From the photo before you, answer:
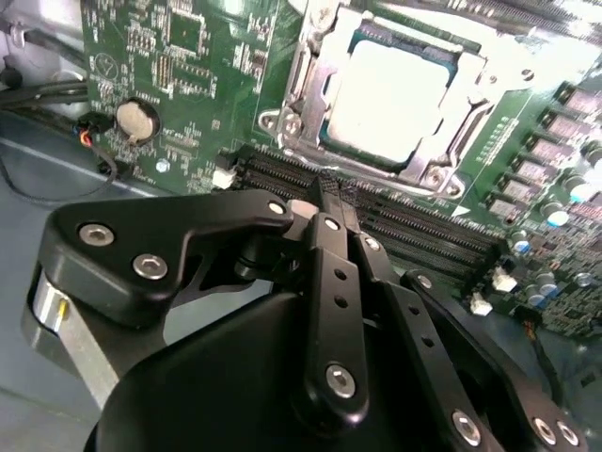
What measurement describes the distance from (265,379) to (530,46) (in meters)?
0.147

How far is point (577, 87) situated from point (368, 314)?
122 millimetres

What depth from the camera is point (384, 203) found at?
0.617 feet

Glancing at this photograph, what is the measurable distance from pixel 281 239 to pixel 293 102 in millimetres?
80

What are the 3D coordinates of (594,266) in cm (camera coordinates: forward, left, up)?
(18.2, -14.6, -2.1)

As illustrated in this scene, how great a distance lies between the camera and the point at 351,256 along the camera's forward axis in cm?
12.1

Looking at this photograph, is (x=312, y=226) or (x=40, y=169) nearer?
(x=312, y=226)

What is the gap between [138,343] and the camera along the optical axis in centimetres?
6.9

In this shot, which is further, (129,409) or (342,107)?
(342,107)

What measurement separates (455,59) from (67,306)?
14.7 cm

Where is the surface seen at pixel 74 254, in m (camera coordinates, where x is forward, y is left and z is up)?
(0.066, 0.040, -0.005)

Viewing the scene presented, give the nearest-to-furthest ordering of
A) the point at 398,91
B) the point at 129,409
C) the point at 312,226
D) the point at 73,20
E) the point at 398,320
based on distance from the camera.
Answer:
the point at 129,409, the point at 398,320, the point at 312,226, the point at 398,91, the point at 73,20

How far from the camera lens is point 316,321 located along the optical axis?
0.073 meters

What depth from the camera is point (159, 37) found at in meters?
0.167

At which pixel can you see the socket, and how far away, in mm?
(390, 89), 149 mm

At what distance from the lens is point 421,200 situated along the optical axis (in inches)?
7.21

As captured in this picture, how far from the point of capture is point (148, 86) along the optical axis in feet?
0.599

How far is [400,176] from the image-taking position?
0.172 m
